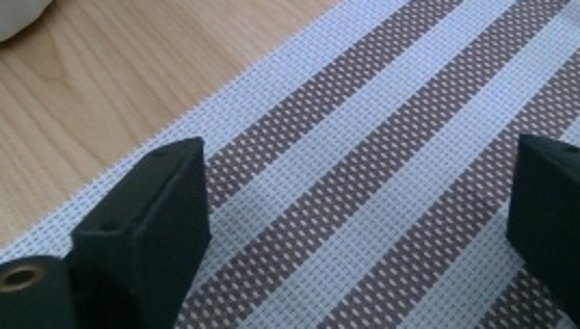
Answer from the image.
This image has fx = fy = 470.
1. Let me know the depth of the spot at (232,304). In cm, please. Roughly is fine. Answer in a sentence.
The spot at (232,304) lies at roughly 10 cm from the camera.
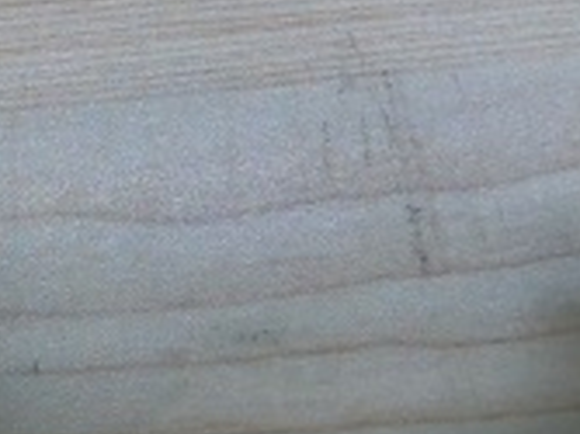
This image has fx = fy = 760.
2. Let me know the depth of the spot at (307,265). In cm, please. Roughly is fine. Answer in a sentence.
The spot at (307,265) lies at roughly 12 cm from the camera.
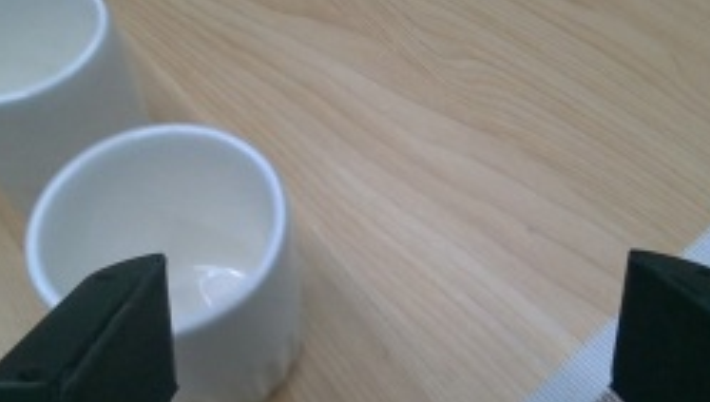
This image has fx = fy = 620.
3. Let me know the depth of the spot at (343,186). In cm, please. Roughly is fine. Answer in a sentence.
The spot at (343,186) lies at roughly 24 cm from the camera.
